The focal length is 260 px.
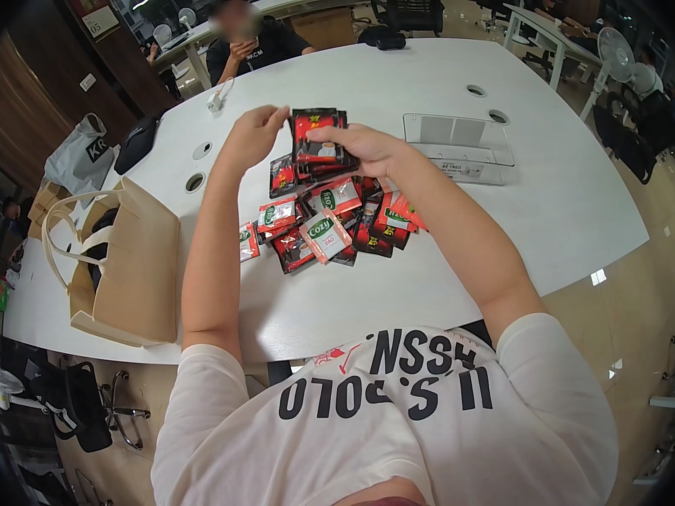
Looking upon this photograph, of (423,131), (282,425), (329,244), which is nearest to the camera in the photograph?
(282,425)

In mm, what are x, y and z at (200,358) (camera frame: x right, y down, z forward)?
(-175, 136, 279)

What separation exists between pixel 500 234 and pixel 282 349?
35.9 centimetres

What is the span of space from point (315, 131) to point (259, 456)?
0.383 metres

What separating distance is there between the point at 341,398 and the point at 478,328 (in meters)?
0.257

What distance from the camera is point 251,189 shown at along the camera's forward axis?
1.684 feet

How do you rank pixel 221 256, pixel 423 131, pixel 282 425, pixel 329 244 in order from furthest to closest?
pixel 423 131 → pixel 329 244 → pixel 221 256 → pixel 282 425

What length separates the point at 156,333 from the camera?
36.7 cm

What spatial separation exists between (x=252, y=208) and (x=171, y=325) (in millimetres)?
283

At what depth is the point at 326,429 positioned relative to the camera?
21.4 cm

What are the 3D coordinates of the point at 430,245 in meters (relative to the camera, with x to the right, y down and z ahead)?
(0.155, -0.013, 0.410)

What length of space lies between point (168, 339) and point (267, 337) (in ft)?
0.687

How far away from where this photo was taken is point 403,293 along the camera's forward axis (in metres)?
0.394

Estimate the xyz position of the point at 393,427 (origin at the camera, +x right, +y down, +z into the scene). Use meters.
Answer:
(0.052, 0.161, 0.194)

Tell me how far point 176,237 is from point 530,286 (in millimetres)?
655

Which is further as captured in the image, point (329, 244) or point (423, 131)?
point (423, 131)

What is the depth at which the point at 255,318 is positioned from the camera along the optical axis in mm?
410

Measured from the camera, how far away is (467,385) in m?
0.208

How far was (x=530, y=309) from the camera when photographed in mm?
247

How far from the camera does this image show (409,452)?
156 millimetres

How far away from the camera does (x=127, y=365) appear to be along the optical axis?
115.5cm
